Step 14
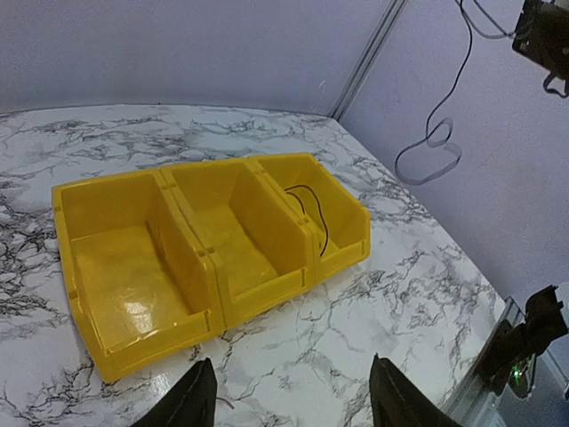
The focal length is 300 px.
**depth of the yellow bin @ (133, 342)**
0.201 metres

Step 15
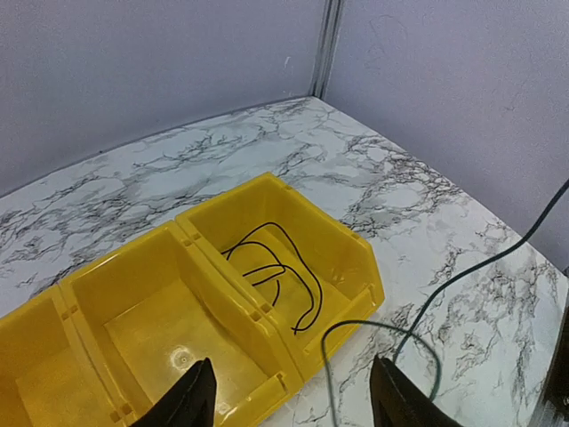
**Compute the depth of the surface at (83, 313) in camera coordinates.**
0.182 metres

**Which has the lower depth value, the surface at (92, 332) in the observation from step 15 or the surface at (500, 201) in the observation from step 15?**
The surface at (92, 332) in the observation from step 15

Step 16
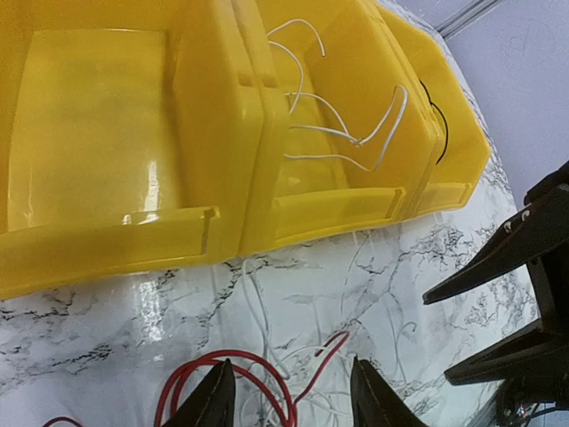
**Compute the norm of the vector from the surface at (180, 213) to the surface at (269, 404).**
0.116 metres

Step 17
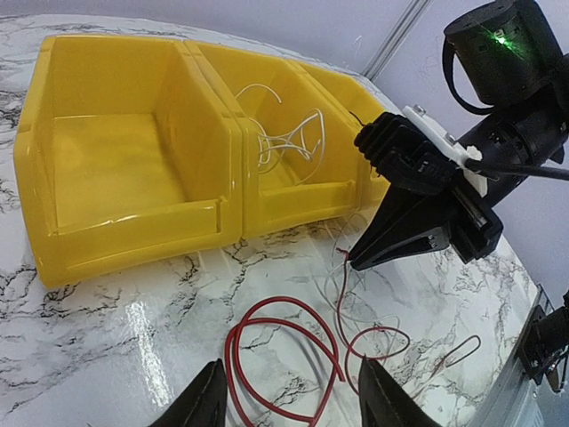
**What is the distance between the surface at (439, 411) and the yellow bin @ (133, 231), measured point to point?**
0.261 metres

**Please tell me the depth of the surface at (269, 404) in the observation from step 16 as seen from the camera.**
0.146 metres

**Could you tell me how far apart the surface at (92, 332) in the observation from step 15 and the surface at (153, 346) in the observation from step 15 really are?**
0.081 metres

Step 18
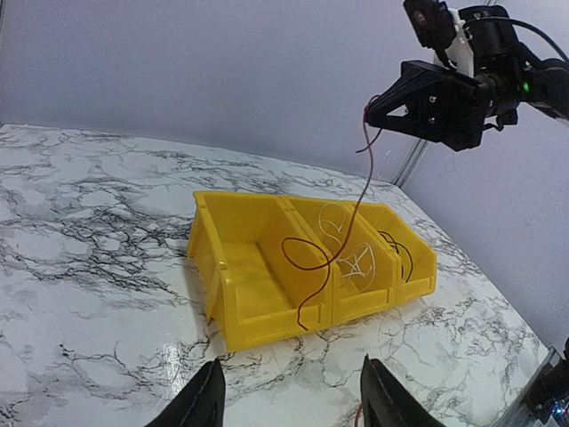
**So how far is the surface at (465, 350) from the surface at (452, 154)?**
0.648 metres

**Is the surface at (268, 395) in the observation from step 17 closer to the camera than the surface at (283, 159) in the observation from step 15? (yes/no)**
Yes

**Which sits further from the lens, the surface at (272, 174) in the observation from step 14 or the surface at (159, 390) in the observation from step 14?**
The surface at (272, 174) in the observation from step 14

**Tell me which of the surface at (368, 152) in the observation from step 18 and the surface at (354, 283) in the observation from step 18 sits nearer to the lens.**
The surface at (354, 283) in the observation from step 18

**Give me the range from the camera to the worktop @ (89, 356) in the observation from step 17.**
0.123 metres

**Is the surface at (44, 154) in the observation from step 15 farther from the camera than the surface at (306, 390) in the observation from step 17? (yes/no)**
Yes

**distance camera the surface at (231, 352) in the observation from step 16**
0.144 metres

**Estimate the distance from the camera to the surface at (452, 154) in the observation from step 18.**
0.836 metres

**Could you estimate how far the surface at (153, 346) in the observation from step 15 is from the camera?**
0.244 metres

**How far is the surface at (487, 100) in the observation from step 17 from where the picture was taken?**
0.166 metres

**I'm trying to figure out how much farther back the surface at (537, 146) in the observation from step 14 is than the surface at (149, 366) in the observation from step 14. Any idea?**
0.257 metres

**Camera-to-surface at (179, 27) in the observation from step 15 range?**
0.425 metres

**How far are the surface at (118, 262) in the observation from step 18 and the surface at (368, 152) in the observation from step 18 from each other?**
0.763 metres

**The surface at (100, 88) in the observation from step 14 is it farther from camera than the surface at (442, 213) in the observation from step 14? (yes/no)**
No

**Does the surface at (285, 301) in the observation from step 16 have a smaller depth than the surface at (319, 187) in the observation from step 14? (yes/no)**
Yes

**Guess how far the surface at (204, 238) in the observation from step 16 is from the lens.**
0.117 metres

